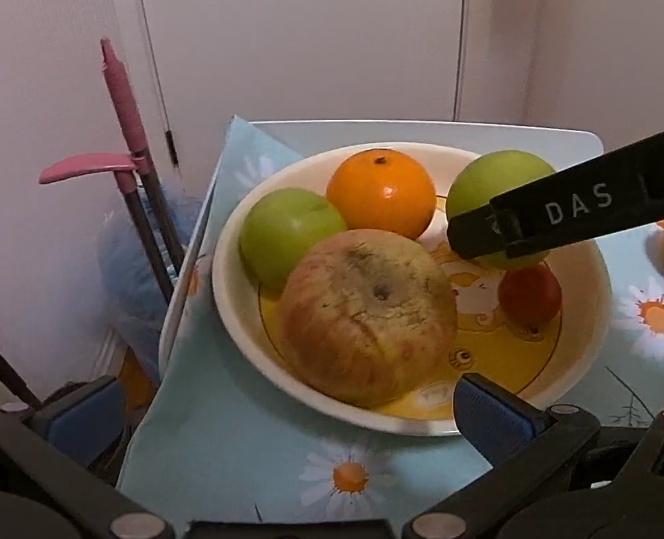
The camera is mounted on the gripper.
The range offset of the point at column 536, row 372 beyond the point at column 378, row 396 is 4.2 cm.
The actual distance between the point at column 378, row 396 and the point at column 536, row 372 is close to 9.2 cm.
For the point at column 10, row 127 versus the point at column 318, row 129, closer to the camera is the point at column 318, row 129.
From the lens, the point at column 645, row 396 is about 22.5 cm away.
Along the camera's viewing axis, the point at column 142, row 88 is 120.5 cm out.
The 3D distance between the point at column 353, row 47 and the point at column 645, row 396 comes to 110.5 cm.
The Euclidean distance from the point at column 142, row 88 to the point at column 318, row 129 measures 105.7 cm.
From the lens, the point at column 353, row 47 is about 114.9 cm away.
